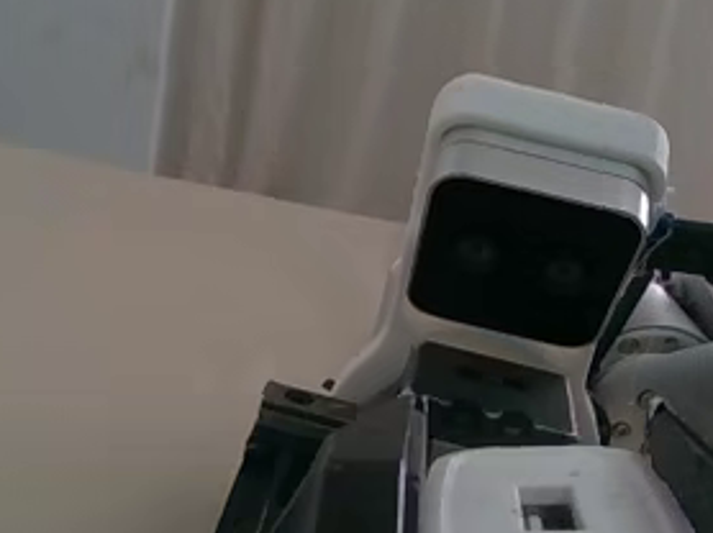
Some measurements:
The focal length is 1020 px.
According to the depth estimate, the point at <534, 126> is 19 cm from the camera.
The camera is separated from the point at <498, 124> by 19 cm.
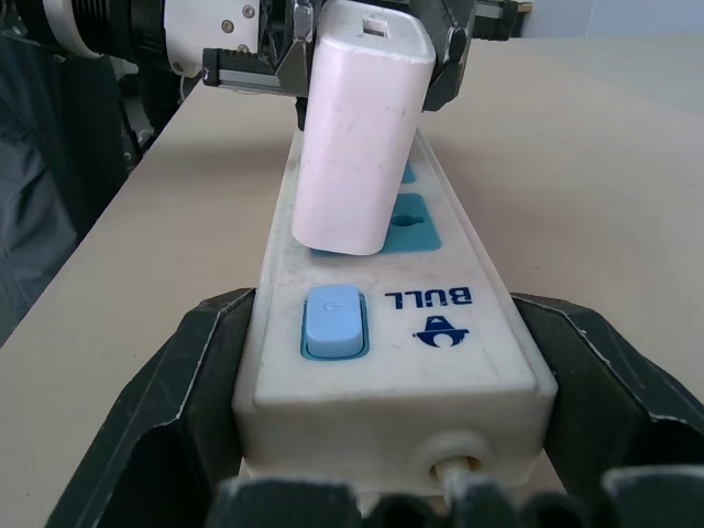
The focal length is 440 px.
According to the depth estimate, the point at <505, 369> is 7 cm from the camera.
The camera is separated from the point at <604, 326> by 7 cm.
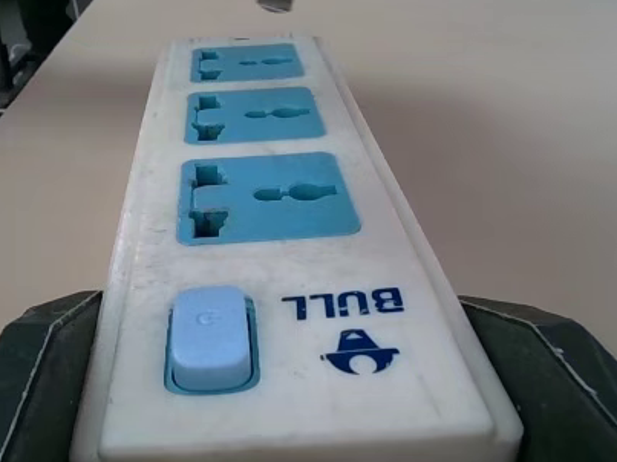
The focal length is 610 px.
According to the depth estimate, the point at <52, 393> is 6 cm from the camera.
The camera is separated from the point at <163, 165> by 13 cm.
